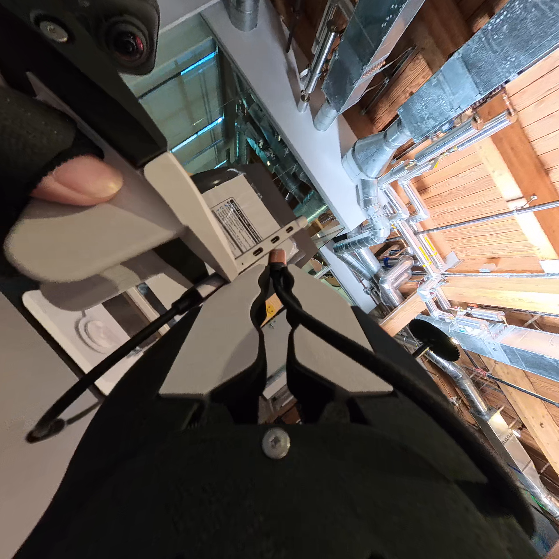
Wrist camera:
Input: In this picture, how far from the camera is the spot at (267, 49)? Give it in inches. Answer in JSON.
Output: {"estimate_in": 105.6}
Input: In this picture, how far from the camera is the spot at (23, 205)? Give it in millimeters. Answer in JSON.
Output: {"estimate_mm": 69}
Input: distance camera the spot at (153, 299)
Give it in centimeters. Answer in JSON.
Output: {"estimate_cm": 38.9}
